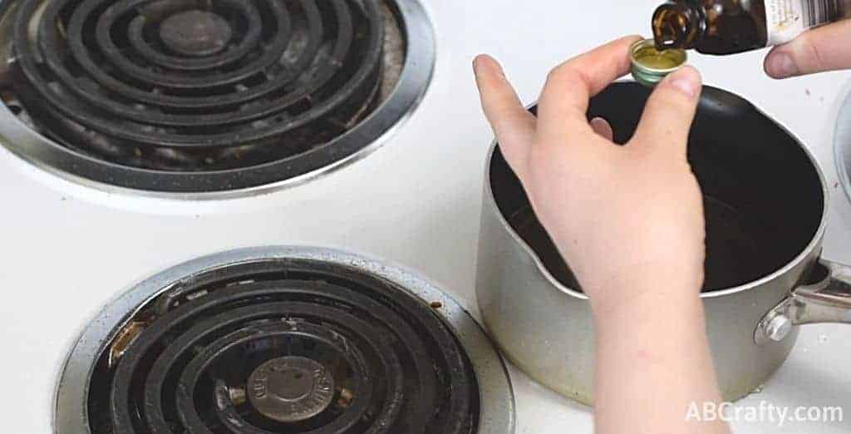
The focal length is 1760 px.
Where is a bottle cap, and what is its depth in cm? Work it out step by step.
Pixel: (654, 62)
Edges: (632, 63), (687, 60)
Apparent size = √((687 - 632)² + (63 - 60)²) = 55 px
Physical size ≈ 2.3 cm
Distance = focal length · physical size / apparent size = 1760 · 2.3 / 55 = 73.6 cm
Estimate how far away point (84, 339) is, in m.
0.755
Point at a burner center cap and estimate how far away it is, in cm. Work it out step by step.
Pixel: (290, 389)
Edges: (248, 390), (332, 387)
Apparent size = √((332 - 248)² + (390 - 387)²) = 84 px
Physical size ≈ 3.5 cm
Distance = focal length · physical size / apparent size = 1760 · 3.5 / 84 = 73.3 cm
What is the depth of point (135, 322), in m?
0.766
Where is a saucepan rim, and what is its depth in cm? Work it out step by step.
Pixel: (703, 294)
Edges: (501, 223), (825, 215)
Apparent size = √((825 - 501)² + (223 - 215)²) = 324 px
Physical size ≈ 12.9 cm
Distance = focal length · physical size / apparent size = 1760 · 12.9 / 324 = 70.1 cm
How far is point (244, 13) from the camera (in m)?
0.909
